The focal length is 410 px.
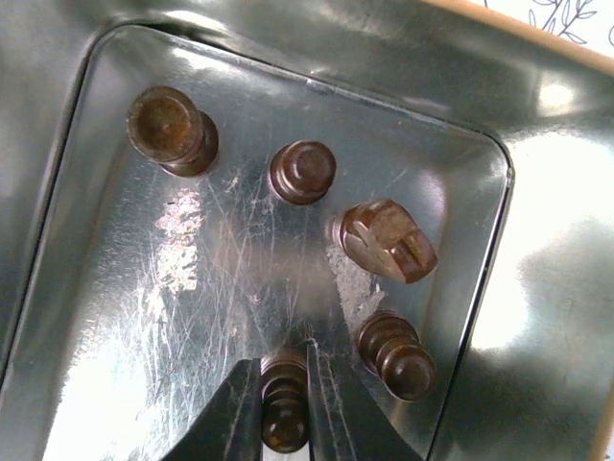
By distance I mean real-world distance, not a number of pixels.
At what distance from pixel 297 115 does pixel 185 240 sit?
4.3 cm

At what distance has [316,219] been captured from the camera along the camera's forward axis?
0.109 m

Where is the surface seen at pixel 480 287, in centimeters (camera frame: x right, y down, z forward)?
(4.6, 1.5, 11.2)

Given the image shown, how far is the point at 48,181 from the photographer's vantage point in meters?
0.099

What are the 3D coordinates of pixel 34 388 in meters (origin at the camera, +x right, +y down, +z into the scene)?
(-0.072, 0.042, 0.104)

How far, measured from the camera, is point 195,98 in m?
0.103

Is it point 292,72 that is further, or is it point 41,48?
point 292,72

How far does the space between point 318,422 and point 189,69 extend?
0.282 feet

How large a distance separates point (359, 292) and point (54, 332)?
81mm

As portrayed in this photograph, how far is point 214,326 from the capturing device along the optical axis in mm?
109

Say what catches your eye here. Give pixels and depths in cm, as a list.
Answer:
- open tin [547, 86]: 7.5 cm

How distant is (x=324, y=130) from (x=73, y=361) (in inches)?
3.55

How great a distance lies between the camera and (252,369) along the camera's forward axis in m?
0.084

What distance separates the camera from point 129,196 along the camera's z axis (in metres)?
0.103

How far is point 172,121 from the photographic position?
7.6 cm

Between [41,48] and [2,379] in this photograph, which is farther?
[2,379]

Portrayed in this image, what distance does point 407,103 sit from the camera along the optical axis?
4.15 inches
